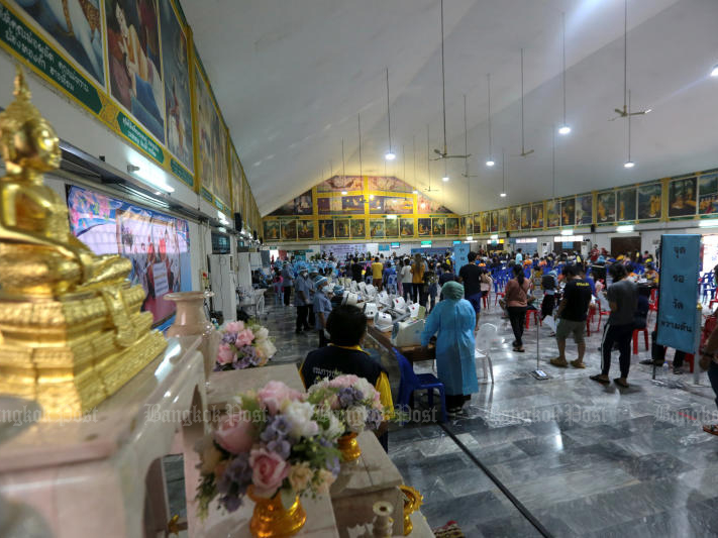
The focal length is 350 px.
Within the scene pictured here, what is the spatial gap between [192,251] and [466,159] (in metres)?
18.8

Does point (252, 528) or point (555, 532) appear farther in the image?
point (555, 532)

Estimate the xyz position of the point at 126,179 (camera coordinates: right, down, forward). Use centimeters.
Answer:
(-143, -55, 217)

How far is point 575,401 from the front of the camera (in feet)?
15.5

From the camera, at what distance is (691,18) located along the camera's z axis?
27.4ft

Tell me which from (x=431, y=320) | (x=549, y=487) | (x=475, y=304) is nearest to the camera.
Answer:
(x=549, y=487)

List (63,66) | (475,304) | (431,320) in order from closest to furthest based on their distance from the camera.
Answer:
(63,66)
(431,320)
(475,304)

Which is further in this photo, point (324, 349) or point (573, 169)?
point (573, 169)

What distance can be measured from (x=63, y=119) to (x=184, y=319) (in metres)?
1.17

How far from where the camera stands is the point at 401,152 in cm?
2269

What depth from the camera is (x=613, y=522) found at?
2.70 meters

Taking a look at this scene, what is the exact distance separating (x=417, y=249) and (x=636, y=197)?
15.9 m

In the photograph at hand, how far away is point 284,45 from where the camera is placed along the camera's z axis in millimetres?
4709

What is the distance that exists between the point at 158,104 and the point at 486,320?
894cm

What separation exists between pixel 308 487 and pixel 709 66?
14216 mm

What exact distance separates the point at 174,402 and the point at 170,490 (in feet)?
10.8

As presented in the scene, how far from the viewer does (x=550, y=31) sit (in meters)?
9.72

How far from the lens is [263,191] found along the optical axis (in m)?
16.3

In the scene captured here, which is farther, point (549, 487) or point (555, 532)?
point (549, 487)

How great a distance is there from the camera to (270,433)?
3.75 feet

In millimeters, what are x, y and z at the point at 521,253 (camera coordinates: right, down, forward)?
(9814, -910, 20828)

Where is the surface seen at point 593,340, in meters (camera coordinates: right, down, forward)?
(5.10, 1.56, 7.49)

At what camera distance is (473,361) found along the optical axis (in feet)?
14.3
